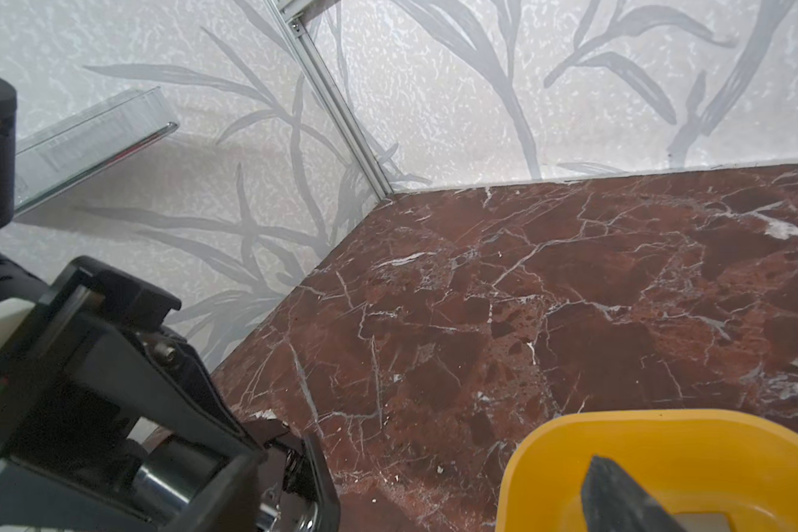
in this photo, which way does the yellow tray at (x=540, y=443) have to slide to end up at the black stapler at (x=312, y=509): right or left? -> Left
Okay, so there's the yellow tray at (x=540, y=443). Is the black stapler at (x=312, y=509) farther from the camera than that, or closer? -> Closer
